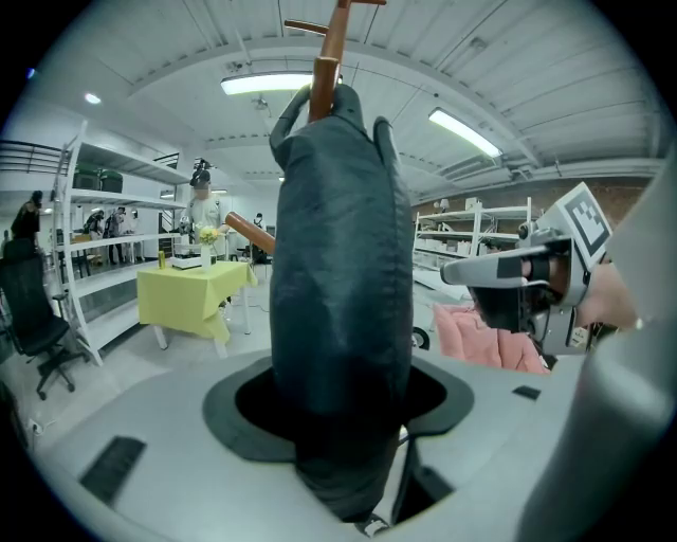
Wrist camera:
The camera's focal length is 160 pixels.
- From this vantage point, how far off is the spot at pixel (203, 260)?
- 93.2 centimetres.
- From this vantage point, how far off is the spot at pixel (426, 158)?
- 257.6 centimetres.
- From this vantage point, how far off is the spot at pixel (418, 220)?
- 417.2 centimetres.
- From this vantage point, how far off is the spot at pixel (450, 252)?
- 295.5 centimetres.
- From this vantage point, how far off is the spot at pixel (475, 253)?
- 229.1 centimetres.
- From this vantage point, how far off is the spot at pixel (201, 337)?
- 122.5 centimetres.
